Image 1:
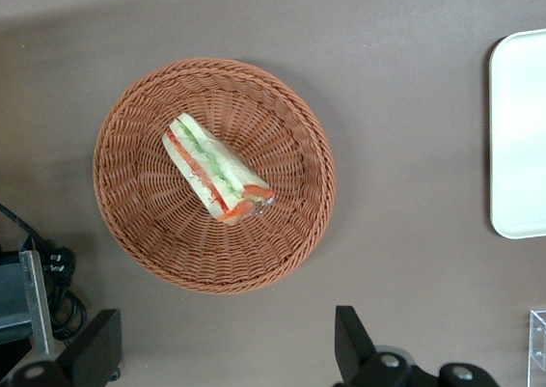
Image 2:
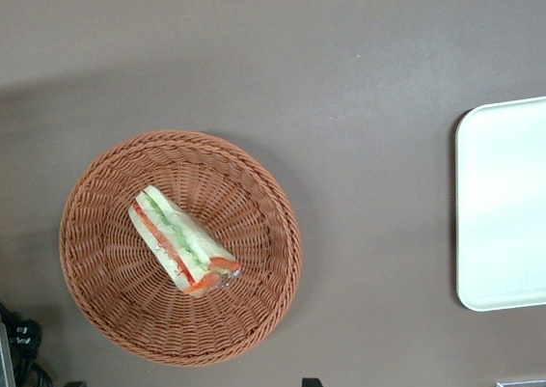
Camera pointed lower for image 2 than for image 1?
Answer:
no
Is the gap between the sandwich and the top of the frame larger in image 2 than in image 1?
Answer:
yes
